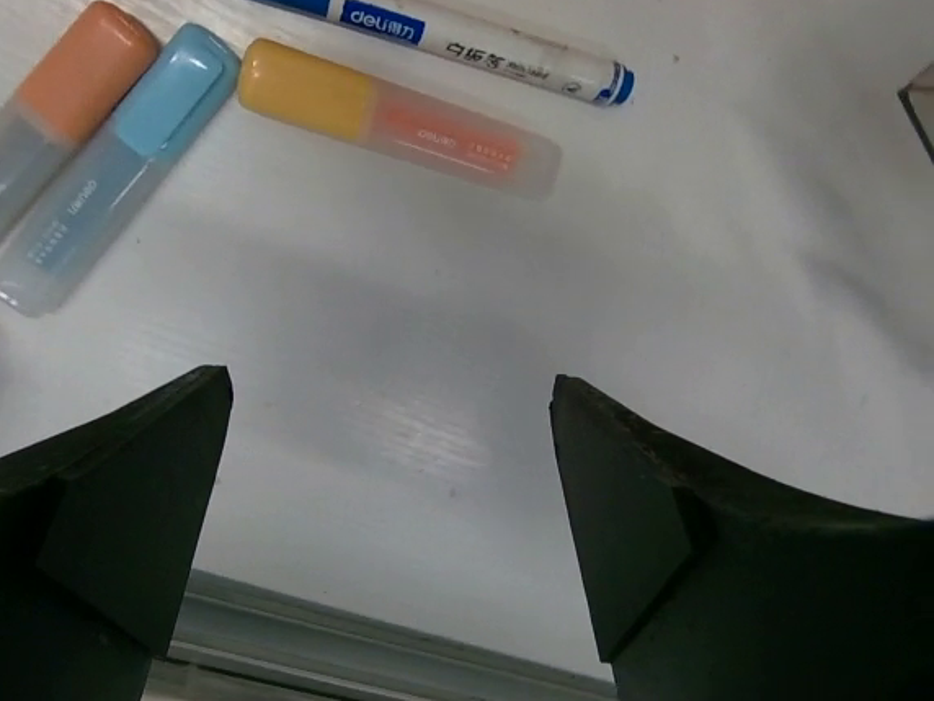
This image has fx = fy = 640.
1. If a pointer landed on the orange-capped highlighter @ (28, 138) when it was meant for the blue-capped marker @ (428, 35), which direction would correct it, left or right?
right
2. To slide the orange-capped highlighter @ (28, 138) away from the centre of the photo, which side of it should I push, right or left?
right
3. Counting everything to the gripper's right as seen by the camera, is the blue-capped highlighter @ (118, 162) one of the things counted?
no
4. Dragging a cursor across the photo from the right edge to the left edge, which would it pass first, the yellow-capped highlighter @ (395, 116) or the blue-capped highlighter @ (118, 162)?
the yellow-capped highlighter
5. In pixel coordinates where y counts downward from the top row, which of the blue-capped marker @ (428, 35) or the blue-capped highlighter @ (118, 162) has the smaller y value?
the blue-capped marker
